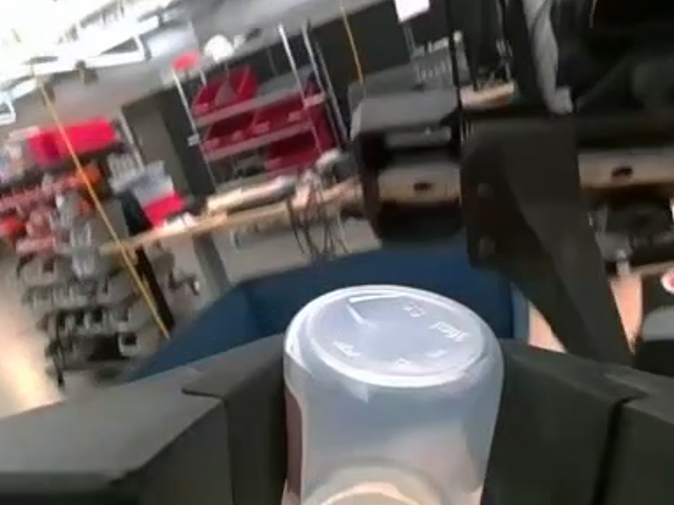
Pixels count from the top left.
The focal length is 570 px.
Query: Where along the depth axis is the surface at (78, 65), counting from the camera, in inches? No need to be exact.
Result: 199 in.
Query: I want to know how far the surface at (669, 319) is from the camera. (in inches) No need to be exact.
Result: Around 15 in.
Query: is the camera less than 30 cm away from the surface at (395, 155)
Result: Yes
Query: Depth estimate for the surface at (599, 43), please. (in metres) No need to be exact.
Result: Its depth is about 0.17 m.
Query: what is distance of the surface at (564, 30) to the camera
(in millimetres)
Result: 185 mm, roughly.
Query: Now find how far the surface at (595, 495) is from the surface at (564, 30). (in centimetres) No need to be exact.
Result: The distance is about 16 cm.
